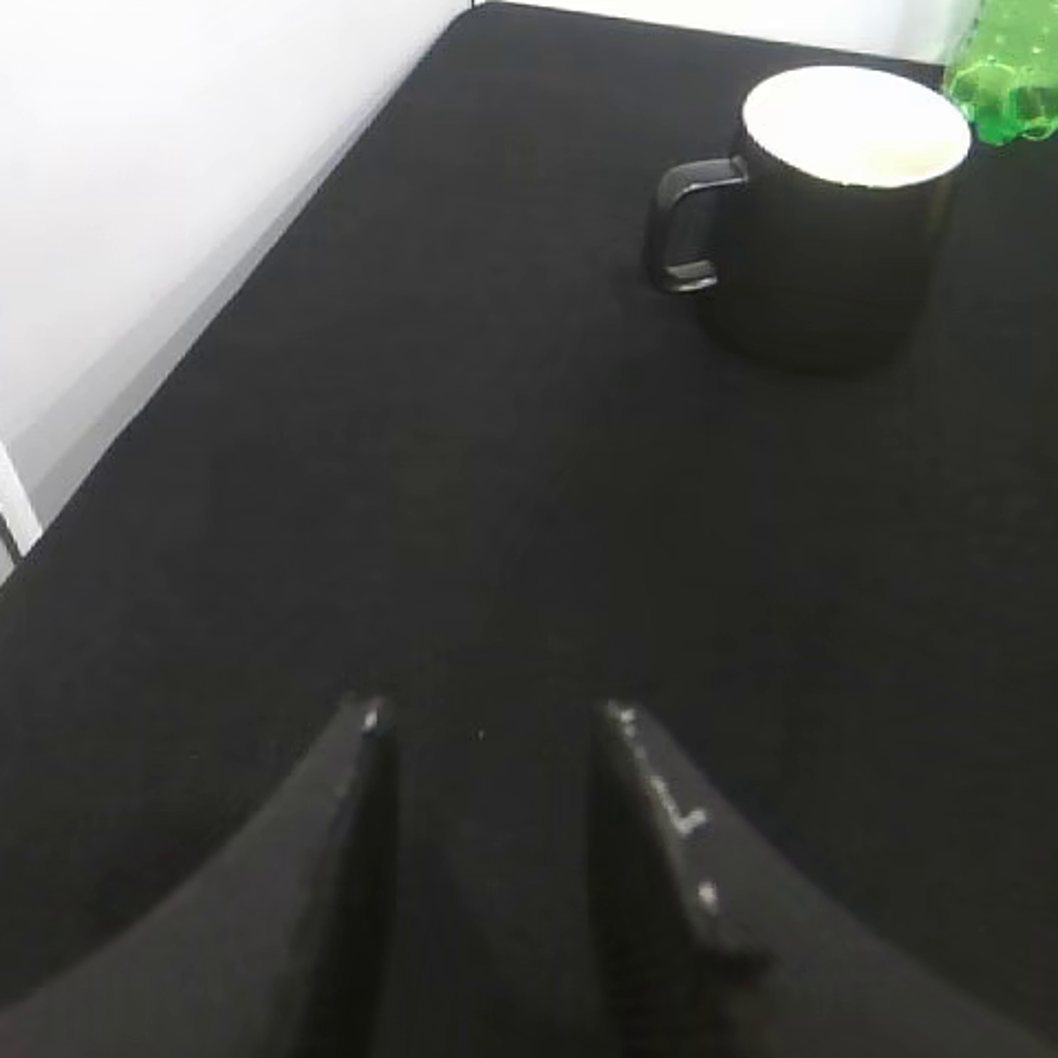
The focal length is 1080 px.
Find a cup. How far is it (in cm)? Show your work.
Location: (812, 274)
Edge pixels: (757, 355), (842, 67)
Span in the image = sqrt((842 - 757)**2 + (355 - 67)**2) = 300 px
Actual span ~ 11.0 cm
Depth = focal length * actual span / span in the image = 1080 * 11.0 / 300 = 39.6 cm
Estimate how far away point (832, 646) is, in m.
0.33
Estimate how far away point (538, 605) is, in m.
0.34
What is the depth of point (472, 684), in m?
0.32
